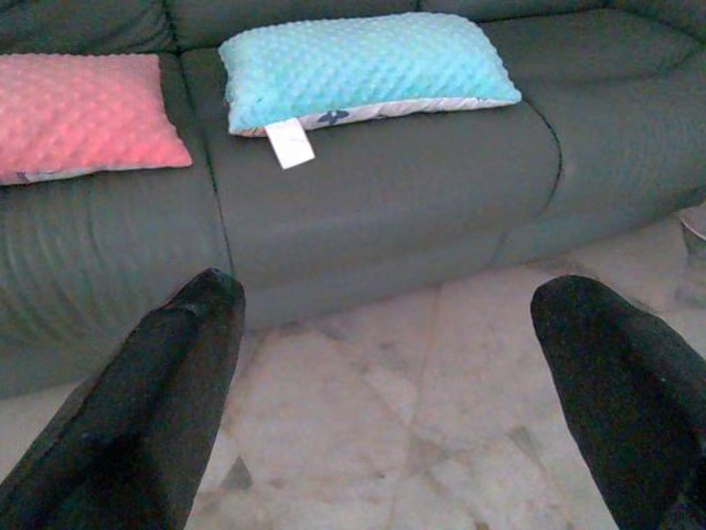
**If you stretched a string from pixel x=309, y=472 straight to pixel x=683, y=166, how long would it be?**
86.0 cm

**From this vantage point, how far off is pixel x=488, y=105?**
69.6 cm

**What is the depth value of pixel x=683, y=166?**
81.3 cm

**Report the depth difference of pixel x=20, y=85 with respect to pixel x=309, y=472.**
-24.5 cm

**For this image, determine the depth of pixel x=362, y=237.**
65.0 cm

